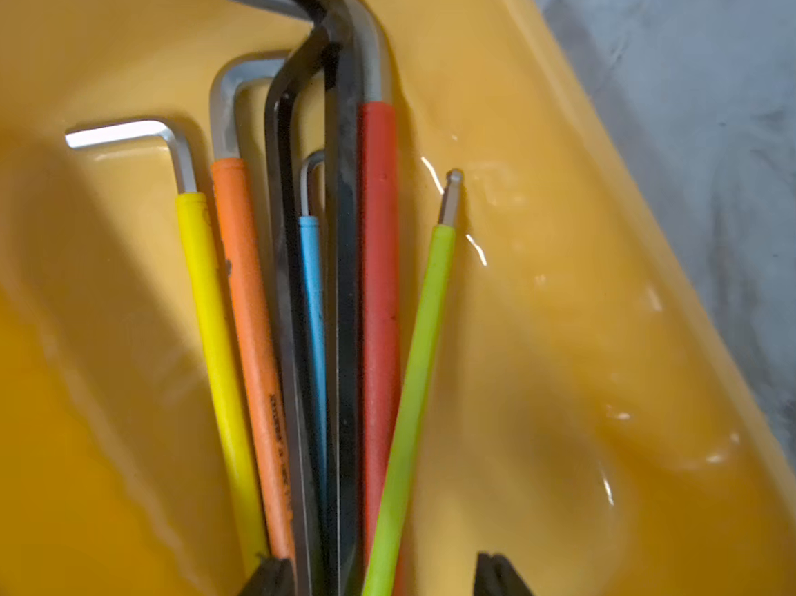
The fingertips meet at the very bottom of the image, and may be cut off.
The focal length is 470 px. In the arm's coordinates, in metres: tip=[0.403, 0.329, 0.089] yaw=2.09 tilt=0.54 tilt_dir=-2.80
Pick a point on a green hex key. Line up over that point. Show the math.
Green hex key: pixel (409, 421)
Where the gripper would land: (374, 511)
Error right in the picture ~ 0.010 m
Error up in the picture ~ 0.024 m
Picture right, in the arm's axes = (cos(yaw), sin(yaw)) = (cos(2.09), sin(2.09)) = (-0.496, 0.868)
Picture up, in the arm's axes = (-sin(yaw), cos(yaw)) = (-0.868, -0.496)
Move = error right * picture right + error up * picture up = 0.010 * (-0.496, 0.868) + 0.024 * (-0.868, -0.496) = (-0.026, -0.003) m
New position = tip + move = (0.403, 0.329) + (-0.026, -0.003) = (0.377, 0.326) m
Distance to move = sqrt((-0.026)**2 + (-0.003)**2) = 0.026 m
Lined up already (within 0.02 m)? 0.026 >= 0.02, so no
